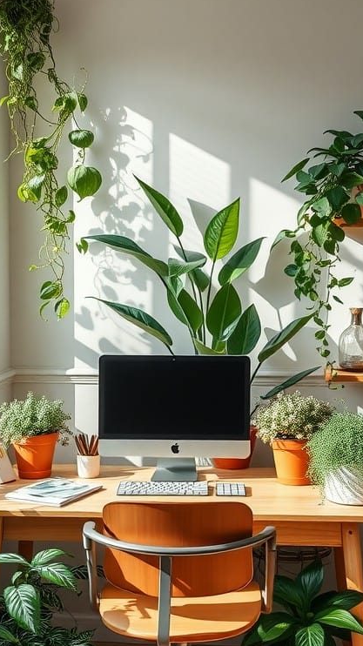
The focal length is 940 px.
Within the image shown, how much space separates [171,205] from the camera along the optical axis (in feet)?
11.5

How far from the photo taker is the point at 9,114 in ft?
12.0

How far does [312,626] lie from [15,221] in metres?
1.92

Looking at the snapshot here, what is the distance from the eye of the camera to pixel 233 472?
3442mm

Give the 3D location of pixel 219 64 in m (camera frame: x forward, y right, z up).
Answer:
(3.60, 0.14, 0.98)

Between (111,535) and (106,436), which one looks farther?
(106,436)

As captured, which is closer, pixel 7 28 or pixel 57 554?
pixel 57 554

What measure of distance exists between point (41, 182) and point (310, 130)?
3.38ft

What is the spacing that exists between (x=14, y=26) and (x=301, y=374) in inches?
65.0

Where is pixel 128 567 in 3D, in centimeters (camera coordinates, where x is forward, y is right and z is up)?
(266, -15, -70)

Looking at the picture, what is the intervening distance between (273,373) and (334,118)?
0.98 meters

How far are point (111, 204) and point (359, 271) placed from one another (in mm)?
986

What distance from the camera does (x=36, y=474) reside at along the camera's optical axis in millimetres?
3301

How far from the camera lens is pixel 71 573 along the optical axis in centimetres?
278

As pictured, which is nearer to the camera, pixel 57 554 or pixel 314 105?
pixel 57 554

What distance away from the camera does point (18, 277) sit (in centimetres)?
373

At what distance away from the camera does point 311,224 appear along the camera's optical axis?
331cm

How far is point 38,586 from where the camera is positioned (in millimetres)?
2897

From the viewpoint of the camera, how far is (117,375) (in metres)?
3.25

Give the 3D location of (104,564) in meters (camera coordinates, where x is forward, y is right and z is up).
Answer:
(2.71, -0.22, -0.71)

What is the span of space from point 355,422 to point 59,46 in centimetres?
185
